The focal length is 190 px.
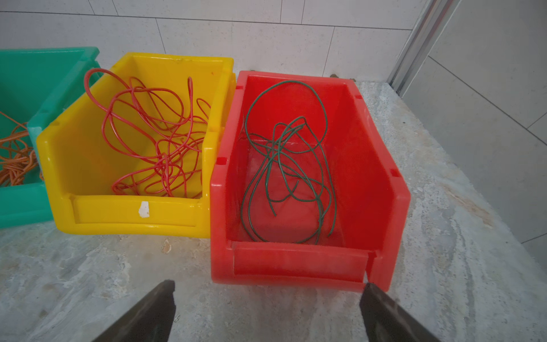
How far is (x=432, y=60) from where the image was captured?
33.5 cm

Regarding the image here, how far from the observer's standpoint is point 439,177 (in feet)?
0.775

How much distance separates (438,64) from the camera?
326 mm

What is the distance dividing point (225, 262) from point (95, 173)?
14.0 centimetres

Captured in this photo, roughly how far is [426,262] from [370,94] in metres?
0.279

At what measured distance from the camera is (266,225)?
18.6 cm

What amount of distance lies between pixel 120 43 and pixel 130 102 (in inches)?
9.25

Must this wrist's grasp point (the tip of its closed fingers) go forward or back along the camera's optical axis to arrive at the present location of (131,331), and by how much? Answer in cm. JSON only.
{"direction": "back", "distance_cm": 3.2}

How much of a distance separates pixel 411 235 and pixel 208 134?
21.3 cm

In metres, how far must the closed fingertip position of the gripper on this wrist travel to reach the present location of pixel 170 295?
0.044

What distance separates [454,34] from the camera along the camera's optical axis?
29.9 centimetres

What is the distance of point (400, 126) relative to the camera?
0.294 m

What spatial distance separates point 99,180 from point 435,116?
483mm

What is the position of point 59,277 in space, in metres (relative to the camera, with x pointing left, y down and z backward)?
(0.168, 0.073, -0.155)

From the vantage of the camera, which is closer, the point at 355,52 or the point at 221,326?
the point at 221,326

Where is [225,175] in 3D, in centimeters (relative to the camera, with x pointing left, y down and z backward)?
(2.5, -0.3, -12.0)

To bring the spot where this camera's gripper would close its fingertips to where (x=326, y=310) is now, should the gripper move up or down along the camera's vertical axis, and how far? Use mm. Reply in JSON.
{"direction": "down", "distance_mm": 44}

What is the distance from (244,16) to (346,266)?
0.383 meters

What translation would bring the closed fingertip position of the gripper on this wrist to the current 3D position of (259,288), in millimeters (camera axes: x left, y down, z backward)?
(5, 32, -62)

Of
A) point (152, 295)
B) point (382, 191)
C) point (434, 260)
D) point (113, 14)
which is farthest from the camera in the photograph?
point (113, 14)

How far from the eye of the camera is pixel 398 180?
0.405 feet

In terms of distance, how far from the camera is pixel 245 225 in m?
0.182

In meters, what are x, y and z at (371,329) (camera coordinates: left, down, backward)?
(-0.047, 0.061, -0.084)

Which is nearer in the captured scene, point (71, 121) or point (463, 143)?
point (71, 121)

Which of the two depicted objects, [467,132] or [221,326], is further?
[467,132]

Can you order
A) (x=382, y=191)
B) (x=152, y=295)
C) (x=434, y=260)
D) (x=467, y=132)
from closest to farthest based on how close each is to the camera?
(x=152, y=295) < (x=382, y=191) < (x=434, y=260) < (x=467, y=132)

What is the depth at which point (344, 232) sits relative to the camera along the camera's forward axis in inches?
7.13
